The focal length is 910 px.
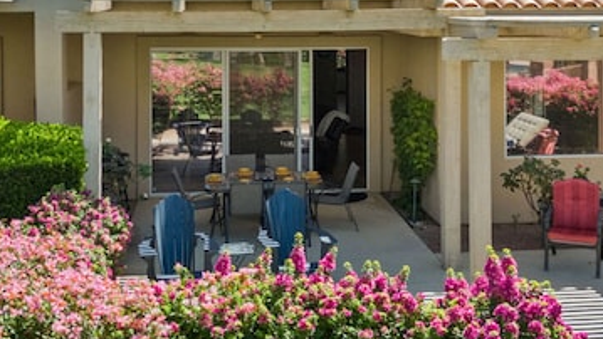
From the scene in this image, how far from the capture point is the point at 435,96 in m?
13.9

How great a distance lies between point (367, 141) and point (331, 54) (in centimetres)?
174

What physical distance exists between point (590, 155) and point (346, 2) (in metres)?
5.53

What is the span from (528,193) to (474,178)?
353 cm

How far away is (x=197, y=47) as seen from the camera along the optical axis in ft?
52.2

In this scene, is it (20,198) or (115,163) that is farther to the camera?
(115,163)

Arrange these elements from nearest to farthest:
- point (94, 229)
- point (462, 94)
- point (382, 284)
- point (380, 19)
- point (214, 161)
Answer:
point (382, 284)
point (94, 229)
point (380, 19)
point (462, 94)
point (214, 161)

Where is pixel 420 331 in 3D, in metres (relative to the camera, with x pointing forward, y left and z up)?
(5.33, -0.70, -0.95)

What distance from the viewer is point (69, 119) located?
14.4m

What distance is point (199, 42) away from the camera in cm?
1590

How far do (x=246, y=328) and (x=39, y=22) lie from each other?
8928 mm

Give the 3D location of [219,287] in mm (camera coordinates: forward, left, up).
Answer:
(5710, 517, -743)

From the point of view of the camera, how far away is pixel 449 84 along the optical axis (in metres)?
11.5

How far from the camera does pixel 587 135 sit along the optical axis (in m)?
14.5

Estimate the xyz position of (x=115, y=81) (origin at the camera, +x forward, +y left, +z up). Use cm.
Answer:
(1588, 326, 154)

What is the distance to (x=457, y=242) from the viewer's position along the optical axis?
11.3 m

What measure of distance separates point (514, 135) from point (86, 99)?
6.82 metres

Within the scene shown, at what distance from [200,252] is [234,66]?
17.5 ft

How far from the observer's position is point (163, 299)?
18.5 feet

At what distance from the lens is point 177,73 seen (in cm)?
1602

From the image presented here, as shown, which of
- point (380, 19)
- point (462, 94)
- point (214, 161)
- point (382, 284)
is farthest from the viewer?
point (214, 161)

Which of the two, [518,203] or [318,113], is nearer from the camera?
[518,203]
